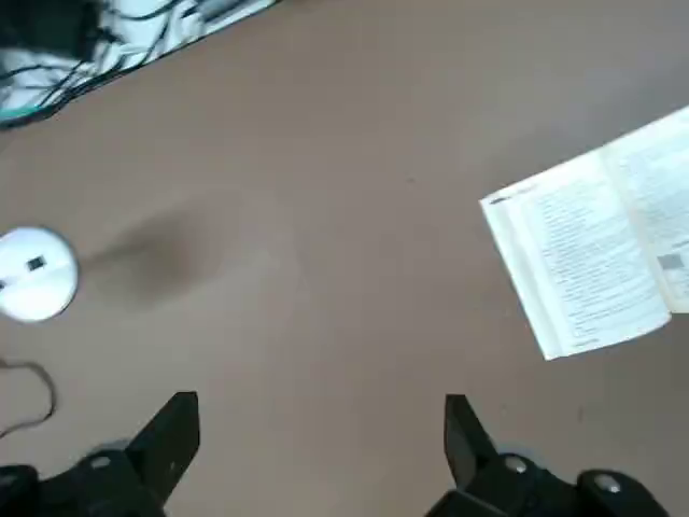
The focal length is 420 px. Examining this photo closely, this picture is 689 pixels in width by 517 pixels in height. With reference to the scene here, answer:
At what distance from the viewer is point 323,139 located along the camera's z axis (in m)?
0.583

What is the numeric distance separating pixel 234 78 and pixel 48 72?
26.9 cm

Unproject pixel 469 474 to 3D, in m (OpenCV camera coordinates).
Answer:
(0.032, 0.055, 0.109)

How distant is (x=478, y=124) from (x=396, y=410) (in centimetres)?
41.4

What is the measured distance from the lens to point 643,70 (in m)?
0.543

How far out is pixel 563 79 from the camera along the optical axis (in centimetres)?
55.2

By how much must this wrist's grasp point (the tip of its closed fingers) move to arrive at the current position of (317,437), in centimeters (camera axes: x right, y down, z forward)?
(-3.4, 20.2, 45.0)

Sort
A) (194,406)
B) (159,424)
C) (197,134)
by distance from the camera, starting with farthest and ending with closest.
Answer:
(197,134) → (194,406) → (159,424)

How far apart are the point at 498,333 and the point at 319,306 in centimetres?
25.3

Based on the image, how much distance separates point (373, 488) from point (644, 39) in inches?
28.10

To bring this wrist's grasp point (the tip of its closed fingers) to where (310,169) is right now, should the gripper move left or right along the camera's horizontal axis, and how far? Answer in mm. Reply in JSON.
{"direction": "left", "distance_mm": 42}

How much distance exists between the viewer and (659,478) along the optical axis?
568mm

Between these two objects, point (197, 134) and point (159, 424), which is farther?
point (197, 134)

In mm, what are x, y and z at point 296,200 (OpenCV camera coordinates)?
(-70, -90, 590)

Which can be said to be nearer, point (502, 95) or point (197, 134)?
point (502, 95)

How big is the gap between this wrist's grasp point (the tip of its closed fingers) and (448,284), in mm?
450

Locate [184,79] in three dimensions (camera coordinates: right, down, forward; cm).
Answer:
(-23.2, -26.6, 59.5)

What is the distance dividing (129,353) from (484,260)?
537 mm

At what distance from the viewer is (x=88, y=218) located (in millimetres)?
618

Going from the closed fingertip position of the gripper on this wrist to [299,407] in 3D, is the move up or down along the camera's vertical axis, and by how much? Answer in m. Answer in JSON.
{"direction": "down", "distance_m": 0.157}

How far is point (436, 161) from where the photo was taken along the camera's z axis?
0.572m

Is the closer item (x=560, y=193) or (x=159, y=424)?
(x=159, y=424)

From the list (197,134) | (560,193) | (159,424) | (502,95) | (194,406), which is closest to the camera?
(159,424)

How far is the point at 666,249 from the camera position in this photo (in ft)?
1.755

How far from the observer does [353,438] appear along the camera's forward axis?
601 mm

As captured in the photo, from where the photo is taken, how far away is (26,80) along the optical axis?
1.960 feet

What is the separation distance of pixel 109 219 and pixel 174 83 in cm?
22.1
